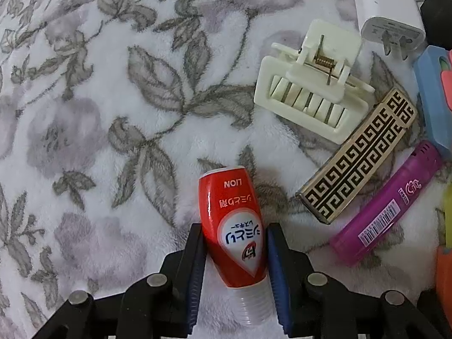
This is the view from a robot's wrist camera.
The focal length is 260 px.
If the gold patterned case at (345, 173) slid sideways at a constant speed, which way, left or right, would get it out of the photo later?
Left
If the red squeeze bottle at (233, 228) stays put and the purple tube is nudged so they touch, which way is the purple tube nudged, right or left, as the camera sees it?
Left
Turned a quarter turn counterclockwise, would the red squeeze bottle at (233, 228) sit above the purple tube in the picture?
No
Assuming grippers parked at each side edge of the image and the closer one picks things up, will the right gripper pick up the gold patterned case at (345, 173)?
Yes
